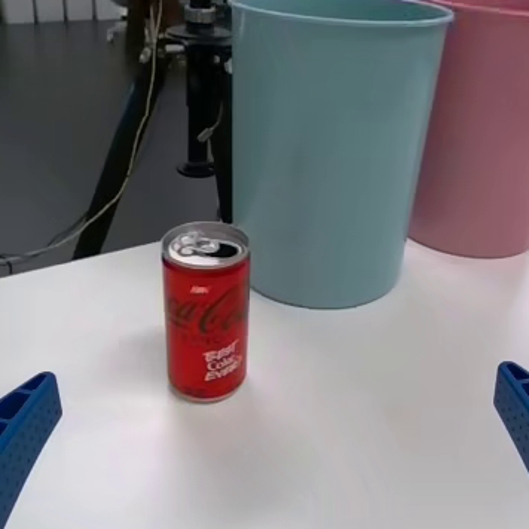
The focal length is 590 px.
- the can span (cm): 11.3
- nearer item, the can vs the light blue bin: can
- point-to-point distance the light blue bin at (x=326, y=144)–the can at (x=207, y=311) (cm): 14.0
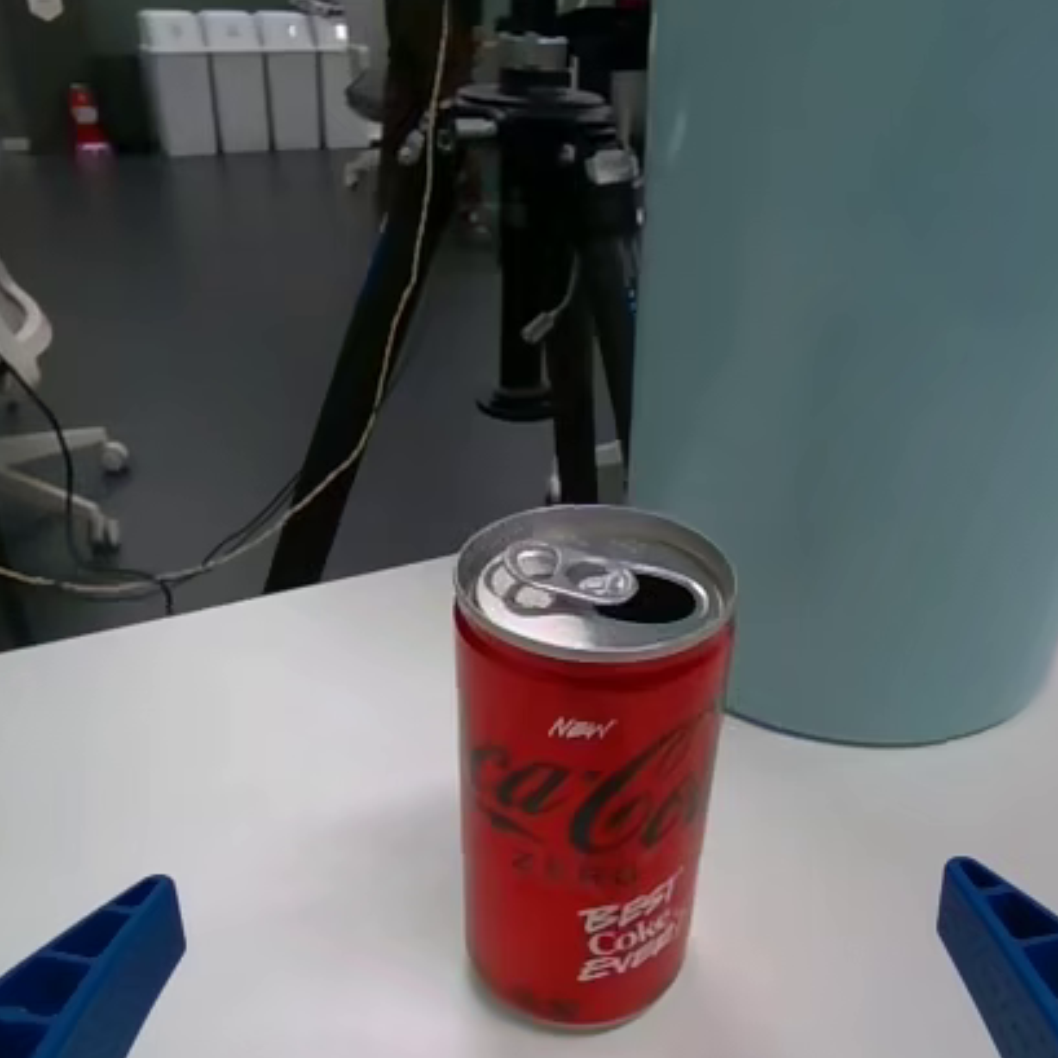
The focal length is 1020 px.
- nearer item, the can vs the light blue bin: can
- point-to-point distance the can at (x=593, y=766)–the light blue bin at (x=924, y=272) (cm): 13.7
